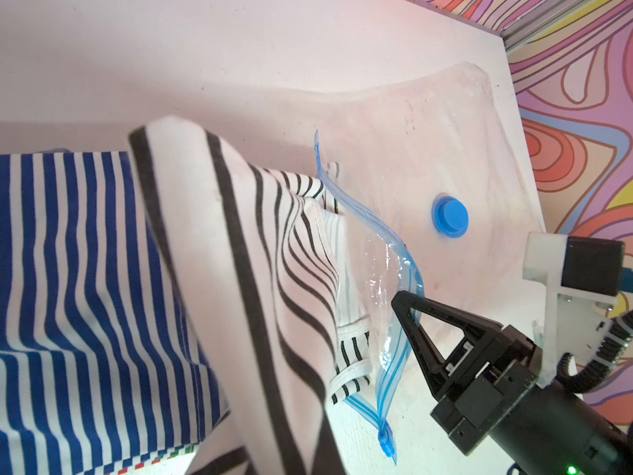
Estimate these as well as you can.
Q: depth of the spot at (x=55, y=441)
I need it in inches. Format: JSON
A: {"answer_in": 5.9}
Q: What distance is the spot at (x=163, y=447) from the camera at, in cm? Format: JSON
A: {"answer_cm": 18.4}
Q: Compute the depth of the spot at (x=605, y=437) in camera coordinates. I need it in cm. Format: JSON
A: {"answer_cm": 18.8}
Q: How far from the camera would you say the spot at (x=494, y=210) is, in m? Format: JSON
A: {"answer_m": 0.477}
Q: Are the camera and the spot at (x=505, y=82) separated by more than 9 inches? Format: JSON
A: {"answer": true}
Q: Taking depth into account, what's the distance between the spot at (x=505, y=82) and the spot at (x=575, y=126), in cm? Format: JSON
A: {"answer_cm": 14.3}
